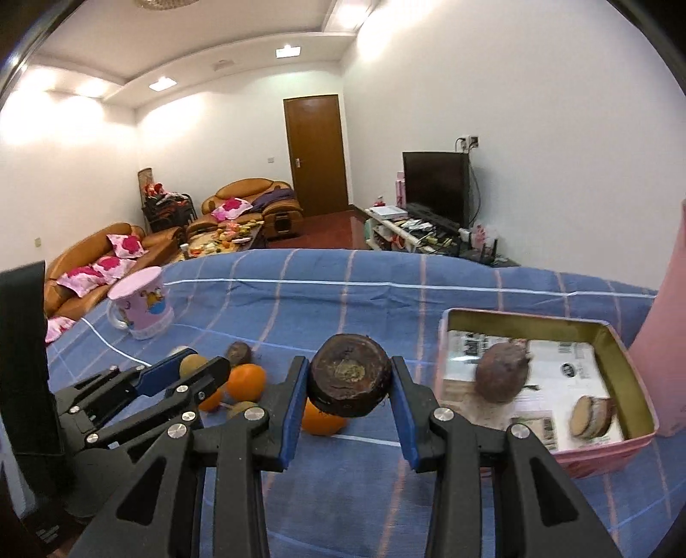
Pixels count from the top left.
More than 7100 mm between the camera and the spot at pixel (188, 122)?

nope

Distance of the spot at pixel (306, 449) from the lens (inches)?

7 in

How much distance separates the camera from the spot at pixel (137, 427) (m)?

0.08 m

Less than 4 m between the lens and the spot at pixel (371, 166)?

yep

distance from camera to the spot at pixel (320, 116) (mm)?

3570 mm

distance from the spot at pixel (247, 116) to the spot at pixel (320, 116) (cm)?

120 cm

